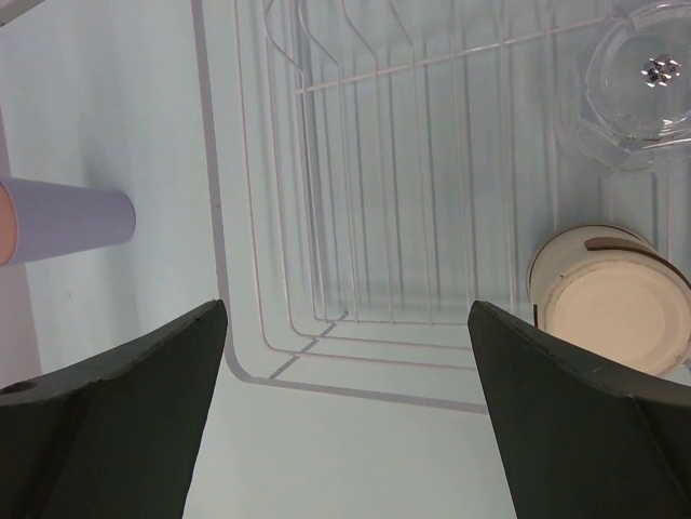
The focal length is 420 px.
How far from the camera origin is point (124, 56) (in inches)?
18.42

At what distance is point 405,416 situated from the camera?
1.176 ft

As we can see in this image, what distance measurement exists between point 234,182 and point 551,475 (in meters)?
0.38

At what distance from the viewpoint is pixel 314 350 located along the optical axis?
1.300 ft

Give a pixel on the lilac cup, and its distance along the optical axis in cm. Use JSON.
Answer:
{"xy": [65, 222], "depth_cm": 41.3}

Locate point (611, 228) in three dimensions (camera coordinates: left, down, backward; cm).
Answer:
(-16.0, -2.0, -25.7)

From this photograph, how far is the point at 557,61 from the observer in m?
0.28

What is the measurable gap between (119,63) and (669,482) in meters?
0.57

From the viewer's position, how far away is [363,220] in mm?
356

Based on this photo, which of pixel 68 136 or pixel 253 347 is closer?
pixel 253 347

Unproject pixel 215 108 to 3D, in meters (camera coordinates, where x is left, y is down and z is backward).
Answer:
(0.134, -0.152, -0.416)

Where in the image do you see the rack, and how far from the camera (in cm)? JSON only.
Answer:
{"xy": [356, 216], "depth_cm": 35.8}

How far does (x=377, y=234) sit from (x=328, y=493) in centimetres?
25.7

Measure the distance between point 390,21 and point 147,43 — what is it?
0.927 ft

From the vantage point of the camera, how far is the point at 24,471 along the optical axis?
2.40 inches

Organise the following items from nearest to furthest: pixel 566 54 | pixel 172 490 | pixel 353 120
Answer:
pixel 172 490
pixel 566 54
pixel 353 120

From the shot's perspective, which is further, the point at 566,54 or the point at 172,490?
the point at 566,54

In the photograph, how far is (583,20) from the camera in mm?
267

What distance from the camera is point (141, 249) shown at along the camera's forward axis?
49.2cm
